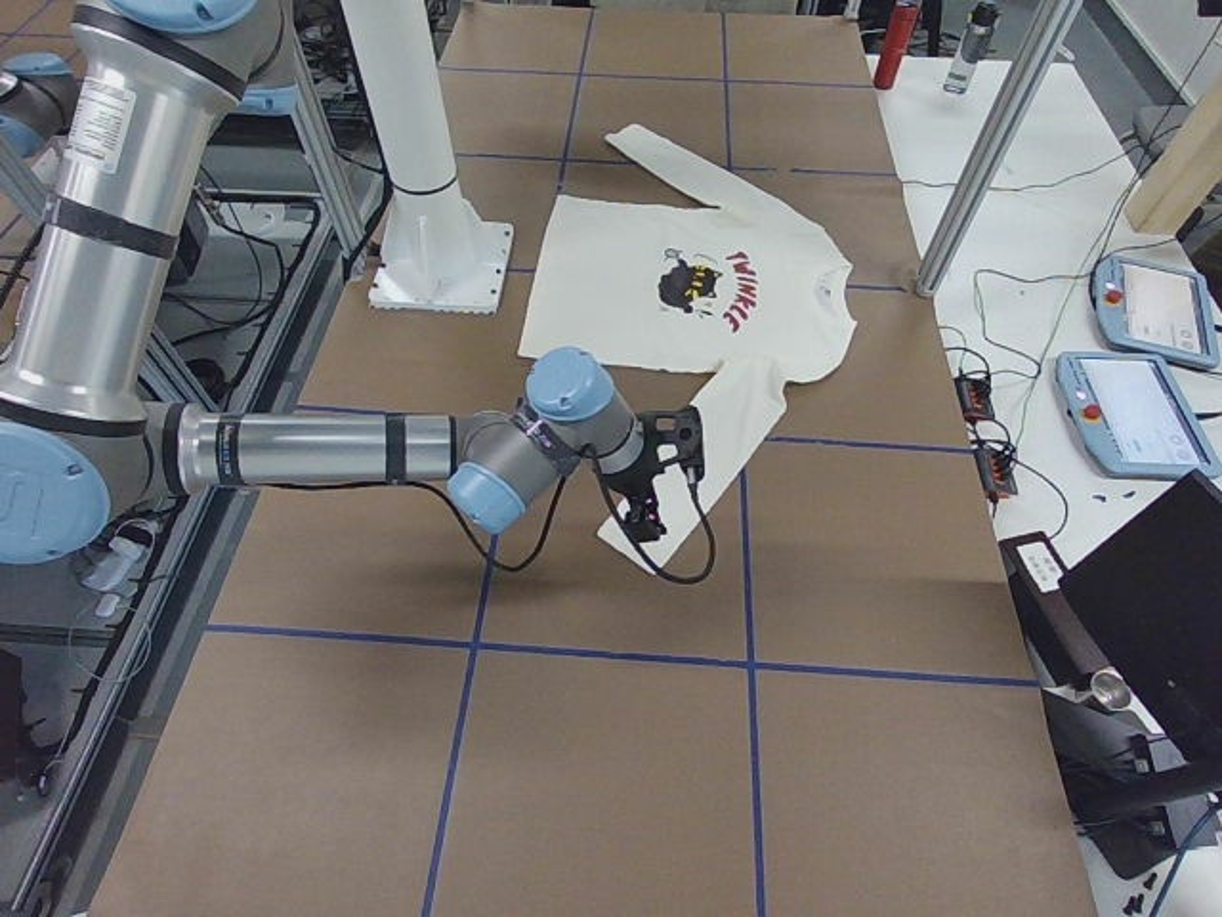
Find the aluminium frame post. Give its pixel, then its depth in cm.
(1047, 37), 101.8 cm
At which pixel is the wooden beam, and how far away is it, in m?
(1179, 182), 1.613 m
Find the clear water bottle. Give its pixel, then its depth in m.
(972, 46), 1.996 m
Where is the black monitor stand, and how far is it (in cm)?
(1123, 656), 94.5 cm
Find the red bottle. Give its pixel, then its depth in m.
(898, 37), 1.976 m
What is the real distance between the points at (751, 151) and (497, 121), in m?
0.647
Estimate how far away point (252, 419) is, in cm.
73.6
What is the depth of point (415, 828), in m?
0.889
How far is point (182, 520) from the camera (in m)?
1.954
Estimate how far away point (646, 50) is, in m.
2.053
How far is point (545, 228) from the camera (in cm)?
156.1
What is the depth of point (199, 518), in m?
1.991
